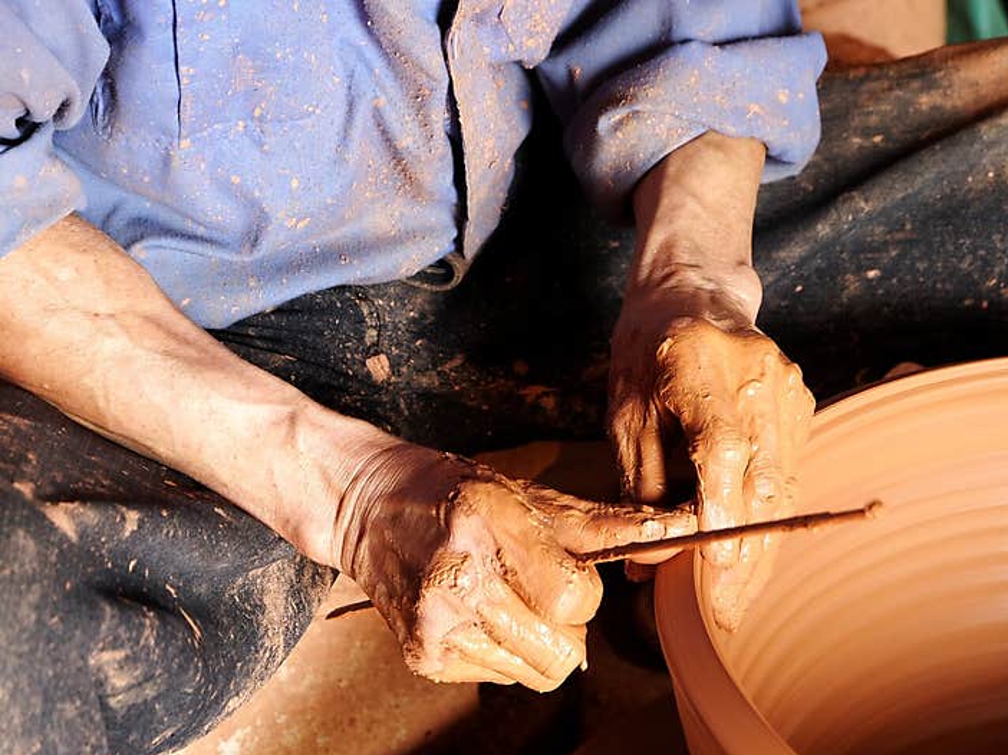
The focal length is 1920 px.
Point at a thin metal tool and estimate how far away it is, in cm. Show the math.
Location: (695, 540)
Edge pixels: (325, 617), (880, 505)
Apparent size = √((880 − 325)² + (617 − 505)²) = 566 px
Real size ≈ 27.0 cm
Depth = focal length × real size ÷ apparent size = 1920 × 27.0 ÷ 566 = 91.6 cm
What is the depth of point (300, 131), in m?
1.082
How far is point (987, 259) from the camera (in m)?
1.267
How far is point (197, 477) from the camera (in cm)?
104.3
